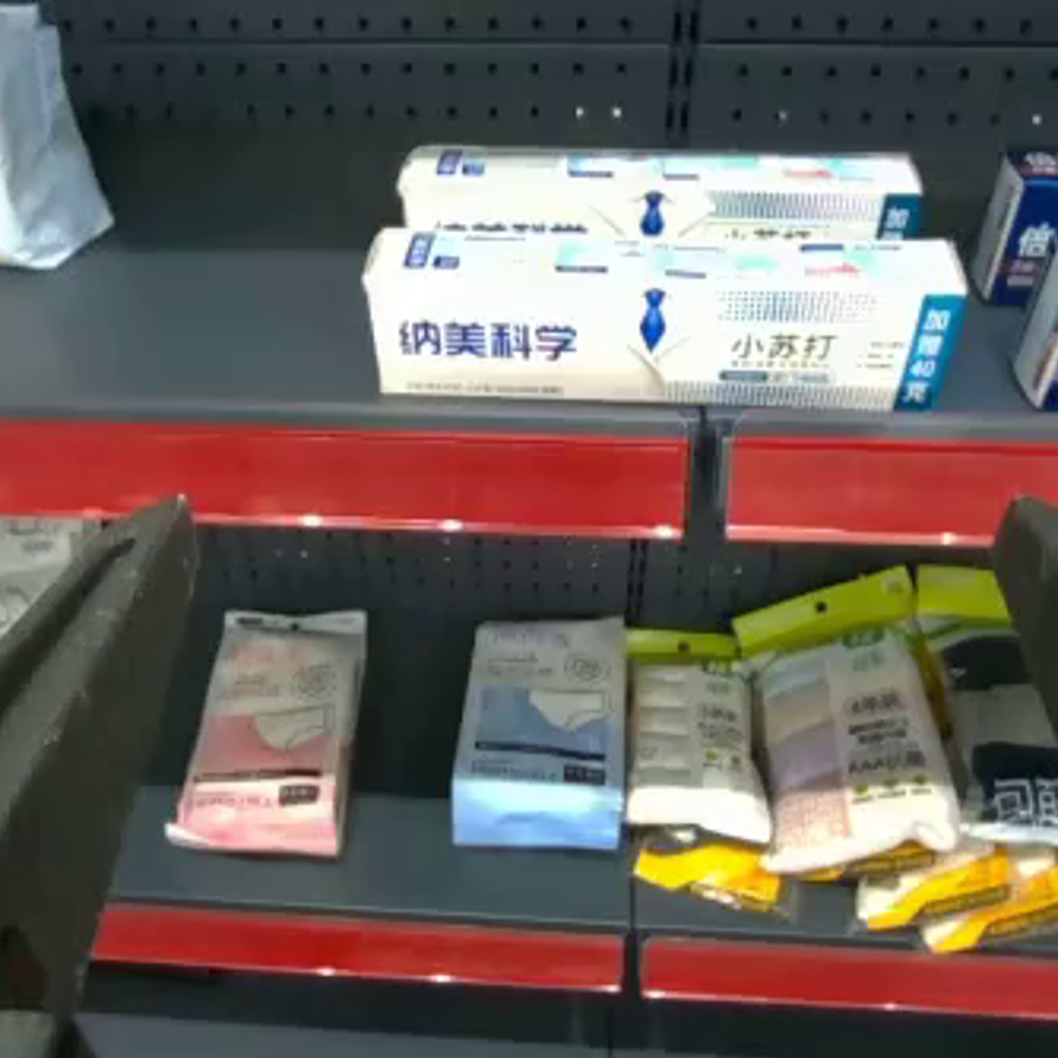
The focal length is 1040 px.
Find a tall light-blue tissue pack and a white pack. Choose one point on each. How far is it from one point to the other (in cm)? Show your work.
Tall light-blue tissue pack: pixel (536, 787), depth ≈ 72.2 cm
White pack: pixel (847, 723), depth ≈ 72.5 cm
Difference in the image plane ≈ 22.2 cm
Depth difference = 72.5 - 72.2 = 0.3 cm
Distance = √(difference in the image plane² + depth difference²) = √(22.2² + 0.3²) = 22.2 cm
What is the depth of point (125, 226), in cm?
54.7
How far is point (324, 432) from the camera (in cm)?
40.4
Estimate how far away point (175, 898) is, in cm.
71.5
